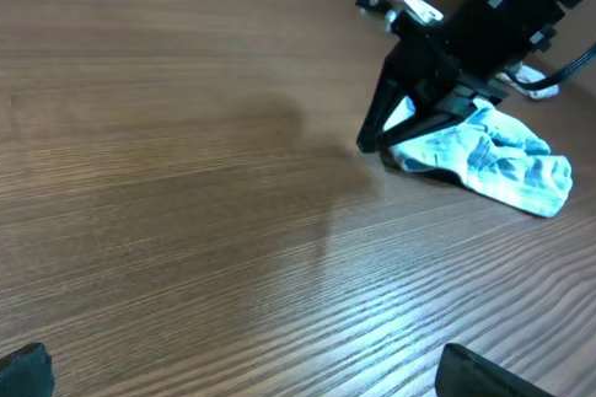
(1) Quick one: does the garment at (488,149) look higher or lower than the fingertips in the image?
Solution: higher
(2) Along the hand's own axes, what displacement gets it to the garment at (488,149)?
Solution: 24.4 cm right, 3.8 cm down, 32.3 cm forward
